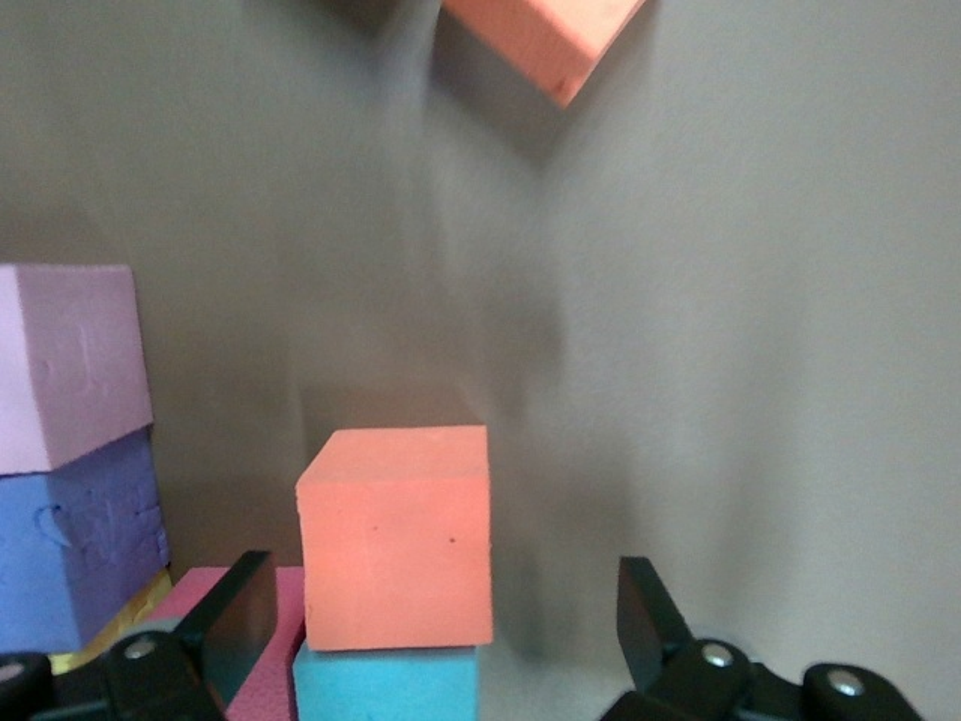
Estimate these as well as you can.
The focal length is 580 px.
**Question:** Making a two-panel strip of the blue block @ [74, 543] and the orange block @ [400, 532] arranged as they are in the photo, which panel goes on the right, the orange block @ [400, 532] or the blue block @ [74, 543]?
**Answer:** the orange block

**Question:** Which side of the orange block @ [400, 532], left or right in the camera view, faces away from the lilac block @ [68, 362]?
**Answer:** right

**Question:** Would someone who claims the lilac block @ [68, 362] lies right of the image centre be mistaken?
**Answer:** yes

